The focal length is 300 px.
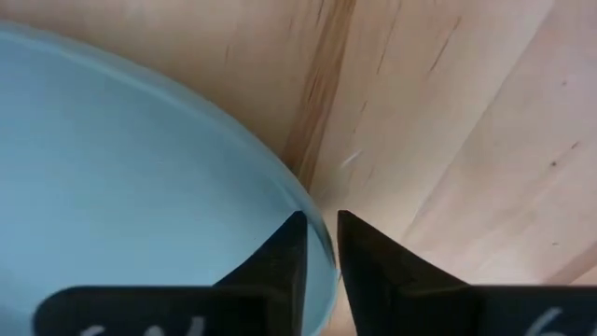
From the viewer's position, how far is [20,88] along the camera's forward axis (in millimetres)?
80

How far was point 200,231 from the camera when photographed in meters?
0.119

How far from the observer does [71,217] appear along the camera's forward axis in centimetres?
11.7

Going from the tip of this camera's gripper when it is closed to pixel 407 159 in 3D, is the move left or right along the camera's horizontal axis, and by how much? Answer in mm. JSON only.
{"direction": "right", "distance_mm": 26}

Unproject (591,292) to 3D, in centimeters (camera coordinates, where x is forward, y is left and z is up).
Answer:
(3.5, -3.5, -1.4)

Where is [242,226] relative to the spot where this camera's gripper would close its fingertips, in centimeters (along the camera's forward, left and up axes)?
(0.5, 3.0, -0.3)

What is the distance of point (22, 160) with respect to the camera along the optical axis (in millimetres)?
98

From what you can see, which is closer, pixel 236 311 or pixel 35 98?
pixel 236 311

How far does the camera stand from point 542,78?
0.080 meters

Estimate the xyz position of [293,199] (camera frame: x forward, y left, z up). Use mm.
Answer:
(99, 0, -10)

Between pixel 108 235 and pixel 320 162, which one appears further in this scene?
pixel 108 235

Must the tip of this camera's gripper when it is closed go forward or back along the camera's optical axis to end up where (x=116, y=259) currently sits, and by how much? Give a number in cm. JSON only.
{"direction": "forward", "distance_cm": 2.4}

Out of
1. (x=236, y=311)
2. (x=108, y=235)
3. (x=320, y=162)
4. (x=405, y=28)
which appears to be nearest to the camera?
(x=236, y=311)

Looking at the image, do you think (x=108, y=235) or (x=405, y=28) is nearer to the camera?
(x=405, y=28)

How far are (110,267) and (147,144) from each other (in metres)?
0.078

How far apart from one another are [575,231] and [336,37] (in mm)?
127

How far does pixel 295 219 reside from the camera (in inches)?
3.77

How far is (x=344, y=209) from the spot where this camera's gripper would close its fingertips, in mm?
9

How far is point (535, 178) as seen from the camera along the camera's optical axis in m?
0.103

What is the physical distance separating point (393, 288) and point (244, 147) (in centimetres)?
5.4

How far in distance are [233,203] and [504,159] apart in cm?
9.2

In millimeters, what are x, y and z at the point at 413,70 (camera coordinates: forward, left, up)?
(79, -31, 26)

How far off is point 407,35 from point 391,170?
0.140 ft

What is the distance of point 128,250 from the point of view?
0.423 feet

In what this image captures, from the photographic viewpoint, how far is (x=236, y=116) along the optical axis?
0.088 metres

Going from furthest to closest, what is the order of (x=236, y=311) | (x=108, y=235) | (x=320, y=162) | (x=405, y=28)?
(x=108, y=235), (x=320, y=162), (x=405, y=28), (x=236, y=311)

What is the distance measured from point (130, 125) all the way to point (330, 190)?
2.62 inches
